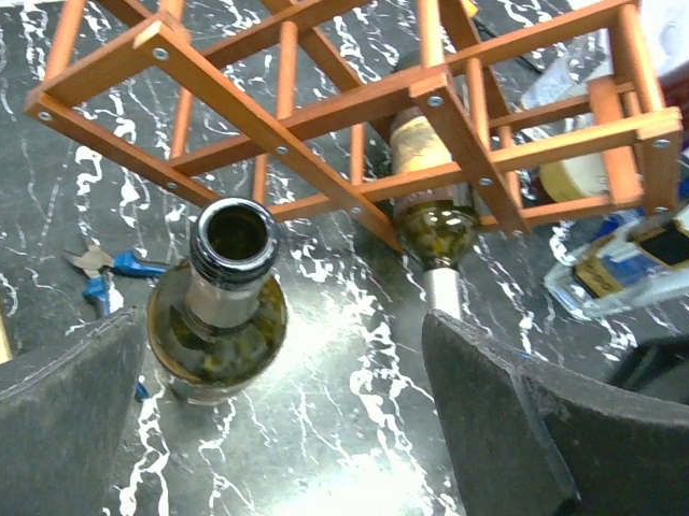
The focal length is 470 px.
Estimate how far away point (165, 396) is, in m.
0.395
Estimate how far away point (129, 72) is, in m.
0.267
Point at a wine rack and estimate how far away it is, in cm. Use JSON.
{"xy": [635, 133], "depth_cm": 29.3}
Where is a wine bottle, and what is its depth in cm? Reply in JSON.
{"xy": [216, 319], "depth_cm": 19.0}
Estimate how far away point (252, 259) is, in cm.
13.9
